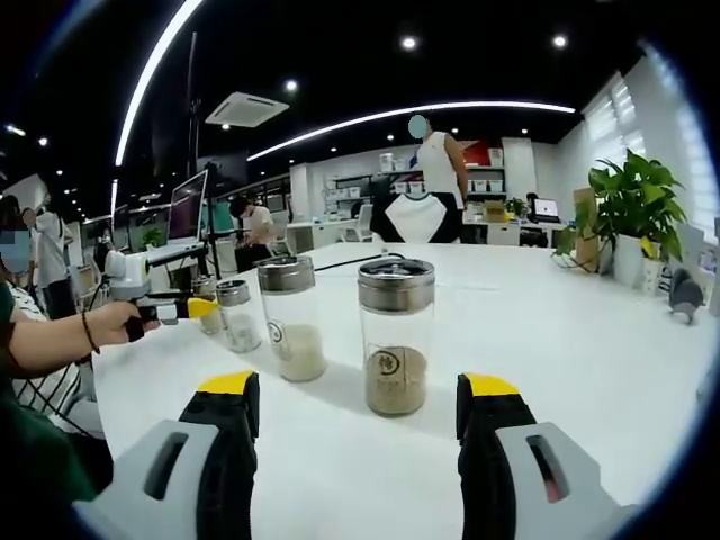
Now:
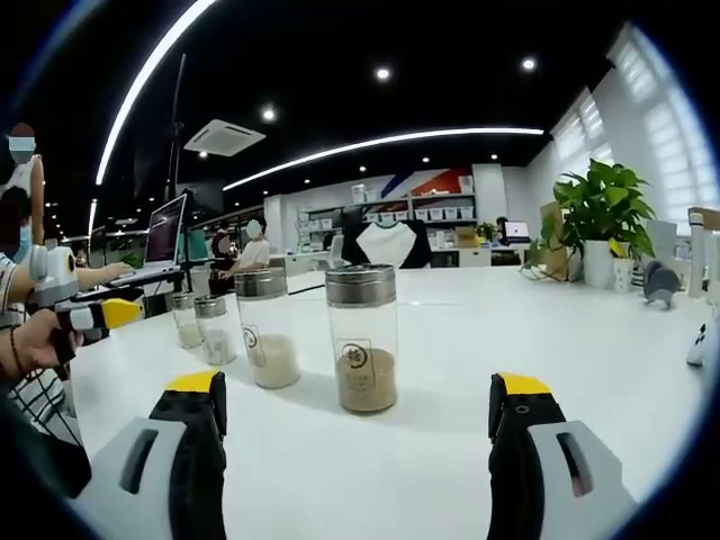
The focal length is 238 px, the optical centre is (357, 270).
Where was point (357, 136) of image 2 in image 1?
[383, 106]
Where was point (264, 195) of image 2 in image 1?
[290, 163]
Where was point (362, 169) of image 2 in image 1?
[390, 137]
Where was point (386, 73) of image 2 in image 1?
[413, 42]
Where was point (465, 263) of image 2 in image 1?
[493, 239]
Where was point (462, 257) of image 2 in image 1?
[491, 231]
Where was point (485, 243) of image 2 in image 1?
[514, 219]
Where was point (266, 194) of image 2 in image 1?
[292, 162]
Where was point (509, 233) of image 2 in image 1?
[538, 211]
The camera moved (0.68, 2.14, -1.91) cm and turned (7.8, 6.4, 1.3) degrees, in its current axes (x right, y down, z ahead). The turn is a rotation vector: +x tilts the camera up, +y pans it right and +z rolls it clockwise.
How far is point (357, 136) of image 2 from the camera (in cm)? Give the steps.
Match in image 1: (383, 106)
Lens distortion: too large to triangulate
Depth by eye: about 368.9 cm
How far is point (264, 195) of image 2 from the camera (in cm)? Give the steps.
Match in image 1: (290, 163)
Lens distortion: too large to triangulate
Depth by eye: about 610.9 cm
